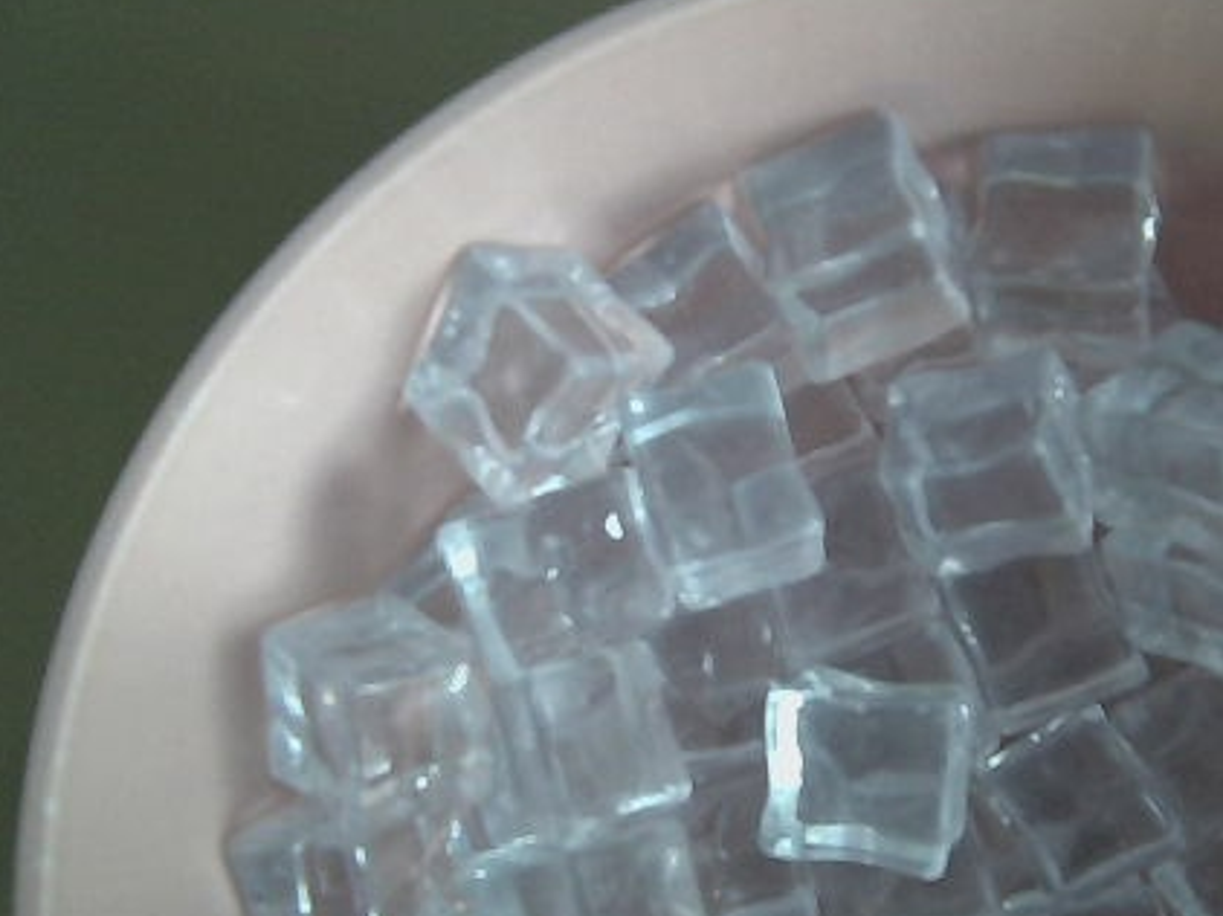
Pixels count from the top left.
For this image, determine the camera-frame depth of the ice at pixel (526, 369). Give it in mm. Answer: Approx. 162 millimeters
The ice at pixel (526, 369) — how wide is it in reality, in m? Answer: Approx. 0.027 meters
